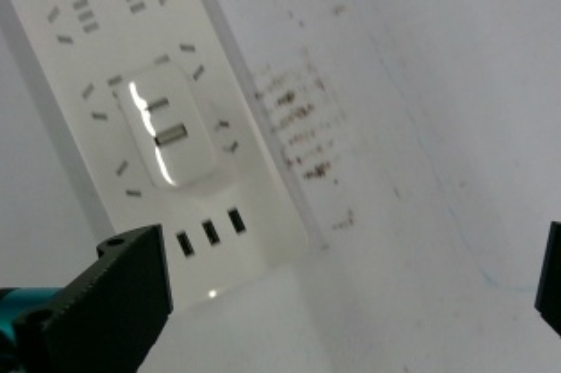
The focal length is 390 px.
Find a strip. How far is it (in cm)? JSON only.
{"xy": [93, 99], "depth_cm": 19.2}
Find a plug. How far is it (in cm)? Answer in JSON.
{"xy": [167, 136], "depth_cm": 19.1}
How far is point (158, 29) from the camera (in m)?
0.193
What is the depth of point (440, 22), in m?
0.226
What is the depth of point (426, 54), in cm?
22.6
